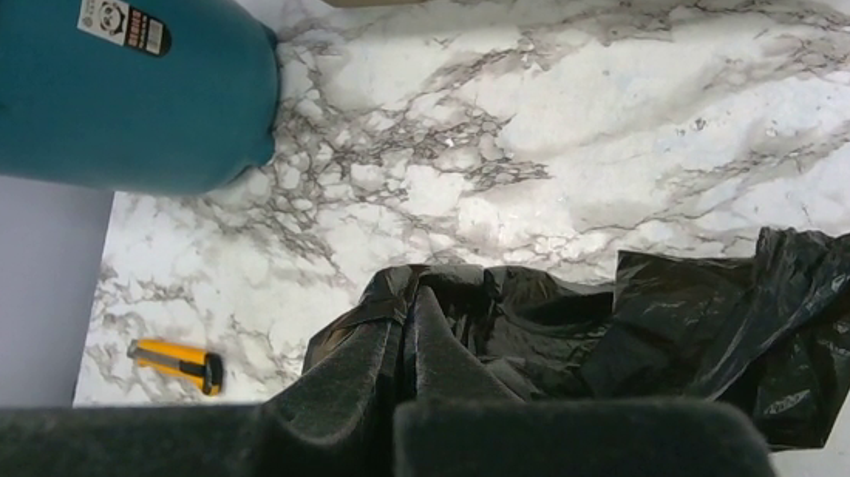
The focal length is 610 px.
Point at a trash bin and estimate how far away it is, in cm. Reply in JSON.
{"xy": [96, 68], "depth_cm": 41.8}
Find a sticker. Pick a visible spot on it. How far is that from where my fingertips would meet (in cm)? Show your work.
Where the fingertips would meet: at (412, 300), depth ~ 14.9 cm
Sticker: at (110, 19), depth ~ 41.6 cm
Forward = object depth - fingertip depth = 41.6 - 14.9 = 26.7 cm
Right of the fingertips ~ -22.0 cm
Down from the fingertips ~ -15.9 cm
Total distance = sqrt(forward**2 + right**2 + down**2) = sqrt(26.7**2 + (-22.0)**2 + (-15.9)**2) = 38.1 cm
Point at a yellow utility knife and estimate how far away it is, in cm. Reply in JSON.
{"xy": [192, 363], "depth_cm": 58.2}
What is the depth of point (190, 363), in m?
0.584
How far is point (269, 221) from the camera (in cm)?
57.8
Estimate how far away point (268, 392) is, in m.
0.547
